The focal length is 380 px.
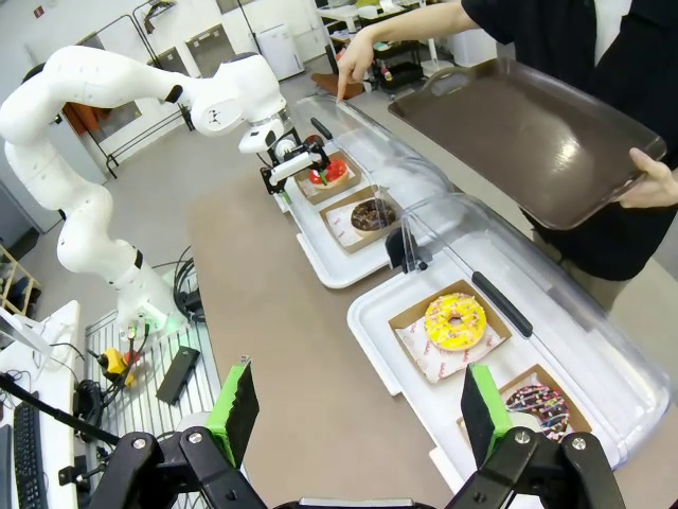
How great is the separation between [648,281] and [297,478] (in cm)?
170.1

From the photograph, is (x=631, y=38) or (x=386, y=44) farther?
(x=386, y=44)

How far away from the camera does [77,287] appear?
2580mm

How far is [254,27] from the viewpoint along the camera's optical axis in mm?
3430

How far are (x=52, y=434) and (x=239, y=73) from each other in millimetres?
1000

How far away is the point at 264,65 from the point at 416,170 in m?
0.343

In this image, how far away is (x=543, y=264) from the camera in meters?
0.566

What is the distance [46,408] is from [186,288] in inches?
21.43

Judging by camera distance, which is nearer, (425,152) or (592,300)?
(592,300)

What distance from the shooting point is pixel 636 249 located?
532 millimetres

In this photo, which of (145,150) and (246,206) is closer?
(246,206)

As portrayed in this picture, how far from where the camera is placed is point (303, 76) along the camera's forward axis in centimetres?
375.0

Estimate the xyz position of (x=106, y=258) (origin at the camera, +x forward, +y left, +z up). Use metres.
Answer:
(0.773, 0.536, 0.013)

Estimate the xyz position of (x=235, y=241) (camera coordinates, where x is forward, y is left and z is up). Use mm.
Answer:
(877, 243, 53)

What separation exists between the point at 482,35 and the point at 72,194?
3.152 metres

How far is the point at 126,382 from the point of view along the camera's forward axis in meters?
0.874

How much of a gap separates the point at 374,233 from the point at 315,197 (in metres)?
0.213

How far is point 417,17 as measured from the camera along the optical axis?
2.111 feet

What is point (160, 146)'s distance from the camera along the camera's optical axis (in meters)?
3.644

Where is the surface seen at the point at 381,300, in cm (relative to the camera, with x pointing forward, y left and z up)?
(63.7, -7.0, -6.1)

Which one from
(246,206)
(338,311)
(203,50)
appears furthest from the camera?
(203,50)

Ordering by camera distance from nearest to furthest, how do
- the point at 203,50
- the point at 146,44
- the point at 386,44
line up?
the point at 386,44, the point at 146,44, the point at 203,50

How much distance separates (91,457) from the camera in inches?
27.91
